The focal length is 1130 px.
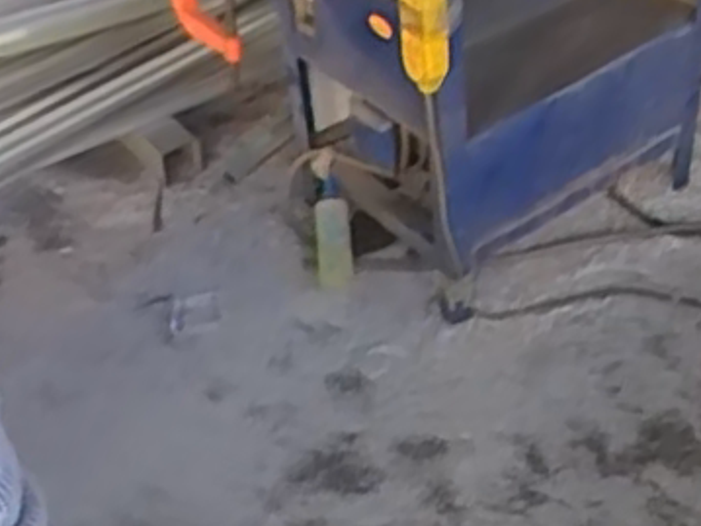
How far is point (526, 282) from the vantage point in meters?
1.638

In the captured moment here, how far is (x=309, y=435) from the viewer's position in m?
1.491

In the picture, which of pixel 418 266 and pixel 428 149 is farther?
pixel 418 266

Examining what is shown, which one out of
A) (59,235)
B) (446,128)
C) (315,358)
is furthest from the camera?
(59,235)

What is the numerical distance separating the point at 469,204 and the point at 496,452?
0.322 meters

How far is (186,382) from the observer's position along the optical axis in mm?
1556

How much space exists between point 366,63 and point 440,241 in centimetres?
26.1

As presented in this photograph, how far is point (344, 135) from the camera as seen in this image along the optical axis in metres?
1.648

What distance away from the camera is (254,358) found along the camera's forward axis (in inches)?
62.71

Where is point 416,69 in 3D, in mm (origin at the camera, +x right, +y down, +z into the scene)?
(77, -224, 1292)

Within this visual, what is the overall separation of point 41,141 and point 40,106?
58 mm

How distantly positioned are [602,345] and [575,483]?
0.740 ft

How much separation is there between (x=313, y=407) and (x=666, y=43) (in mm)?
699

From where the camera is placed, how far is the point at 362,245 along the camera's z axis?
66.27 inches

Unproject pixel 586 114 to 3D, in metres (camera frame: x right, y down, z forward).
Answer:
(0.320, -0.201, 1.508)

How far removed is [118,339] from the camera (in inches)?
63.93

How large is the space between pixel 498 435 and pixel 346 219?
41.2 centimetres

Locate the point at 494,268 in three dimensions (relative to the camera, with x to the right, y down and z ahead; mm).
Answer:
(212, 8, 1650)

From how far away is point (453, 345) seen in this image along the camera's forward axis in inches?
62.10

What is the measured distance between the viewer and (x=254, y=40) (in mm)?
1851

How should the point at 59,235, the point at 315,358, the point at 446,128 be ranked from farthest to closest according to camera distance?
1. the point at 59,235
2. the point at 315,358
3. the point at 446,128

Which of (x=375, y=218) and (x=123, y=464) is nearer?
(x=123, y=464)

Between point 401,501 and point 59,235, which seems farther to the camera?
point 59,235
